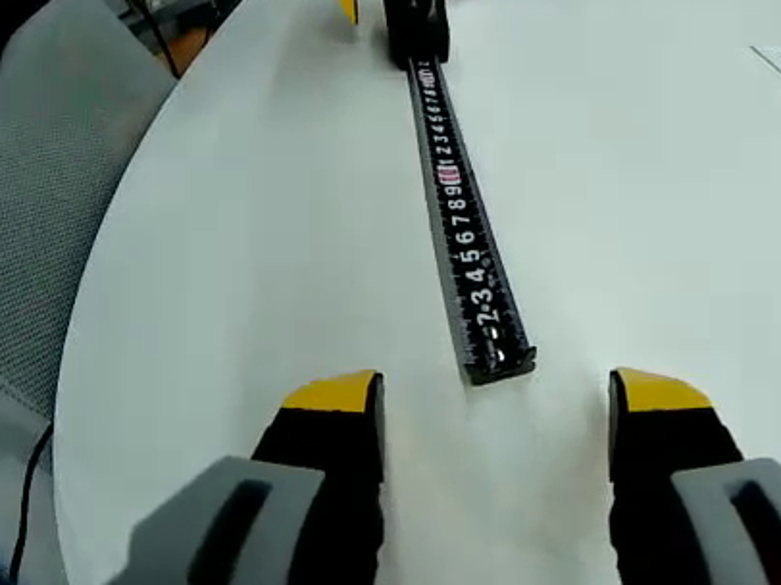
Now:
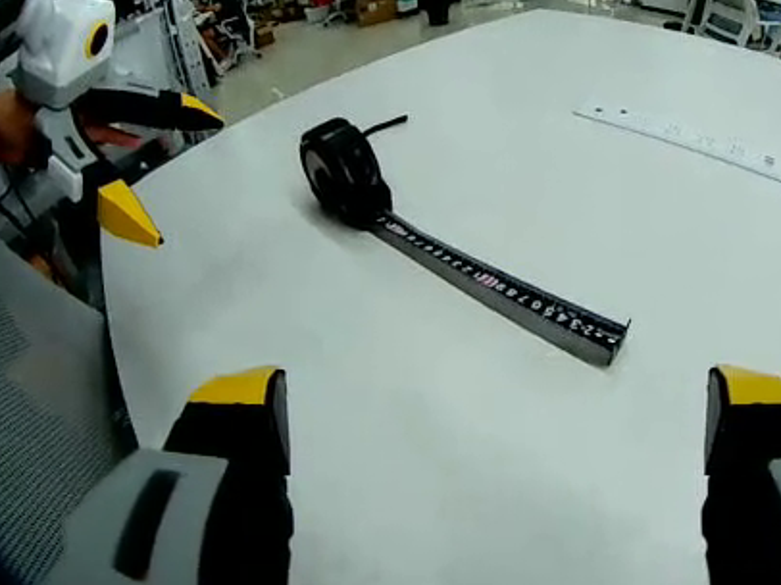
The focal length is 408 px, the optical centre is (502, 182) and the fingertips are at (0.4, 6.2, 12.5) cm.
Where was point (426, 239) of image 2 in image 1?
[443, 101]
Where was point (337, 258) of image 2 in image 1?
[357, 89]
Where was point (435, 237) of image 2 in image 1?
[454, 106]
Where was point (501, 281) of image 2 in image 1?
[462, 185]
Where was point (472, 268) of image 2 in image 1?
[450, 152]
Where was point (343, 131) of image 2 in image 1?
out of view
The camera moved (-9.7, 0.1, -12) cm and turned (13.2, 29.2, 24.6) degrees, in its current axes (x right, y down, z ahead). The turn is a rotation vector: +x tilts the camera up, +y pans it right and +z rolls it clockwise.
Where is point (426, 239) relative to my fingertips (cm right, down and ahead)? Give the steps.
Match in image 1: (443, 101)
Lens distortion: small
With the camera's turn undone = (443, 101) rotated by (-13.2, -29.2, -24.6) degrees = (182, 279)
Shift in x = 182 - 426 = -244 px
Pixels from centre = 182 - 502 = -320 px
Depth = (focal length * move right - pixels from centre * move ahead) / shift = (408 * (-9.7) - (-320) * (-12)) / (-244) = (-3957.6 - 3840) / (-244) = -7797.6 / (-244) = 32.0 cm
Right of the camera = (x - centre x) * depth / focal length = (426 - 502) * 32.0 / 408 = -6.0 cm
Down from the camera = (y - centre y) * depth / focal length = (239 - 182) * 32.0 / 408 = 4.5 cm
From the fingertips = (right, down, depth) - fingertips = (-6.0, 4.5, 32.0) - (0.4, 6.2, 12.5) = (-6.4, -1.7, 19.5) cm
Between the fingers? no
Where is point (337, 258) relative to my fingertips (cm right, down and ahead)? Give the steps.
Match in image 1: (357, 89)
Lens distortion: small
With the camera's turn undone = (357, 89) rotated by (-13.2, -29.2, -24.6) degrees = (28, 321)
Shift in x = 28 - 337 = -309 px
Pixels from centre = 28 - 502 = -474 px
Depth = (focal length * move right - pixels from centre * move ahead) / shift = (408 * (-9.7) - (-474) * (-12)) / (-309) = (-3957.6 - 5688) / (-309) = -9645.6 / (-309) = 31.2 cm
Right of the camera: about -13.5 cm
Down from the camera: about 6.3 cm
From the fingertips = (right, down, depth) - fingertips = (-13.5, 6.3, 31.2) - (0.4, 6.2, 12.5) = (-13.9, 0.1, 18.7) cm
Between the fingers? no
